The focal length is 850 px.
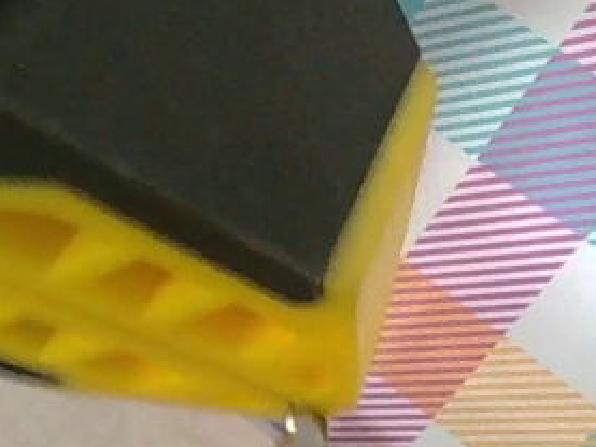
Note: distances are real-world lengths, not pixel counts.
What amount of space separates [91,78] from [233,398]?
0.158 ft

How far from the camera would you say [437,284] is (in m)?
0.598

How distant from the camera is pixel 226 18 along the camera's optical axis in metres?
0.072

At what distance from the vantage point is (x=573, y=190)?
548 mm

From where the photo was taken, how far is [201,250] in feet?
0.223

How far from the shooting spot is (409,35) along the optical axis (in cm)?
9.4

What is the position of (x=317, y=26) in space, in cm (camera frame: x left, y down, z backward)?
(-0.2, -1.9, -8.1)

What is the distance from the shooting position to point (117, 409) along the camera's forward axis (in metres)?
0.577

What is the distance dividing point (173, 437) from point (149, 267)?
535mm

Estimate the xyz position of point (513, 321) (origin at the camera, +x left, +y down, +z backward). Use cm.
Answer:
(-14.8, 6.8, -58.3)

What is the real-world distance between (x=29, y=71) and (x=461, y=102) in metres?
0.527

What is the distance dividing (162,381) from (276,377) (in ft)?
0.043

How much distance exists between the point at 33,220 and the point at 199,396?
0.035m

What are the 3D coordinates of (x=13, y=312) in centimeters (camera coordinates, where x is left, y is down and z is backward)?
(2.7, 0.9, -8.0)

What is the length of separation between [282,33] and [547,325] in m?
0.533

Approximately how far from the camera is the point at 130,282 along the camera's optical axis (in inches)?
2.91

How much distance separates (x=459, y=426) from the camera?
61.5cm

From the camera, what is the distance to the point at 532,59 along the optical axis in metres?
0.540
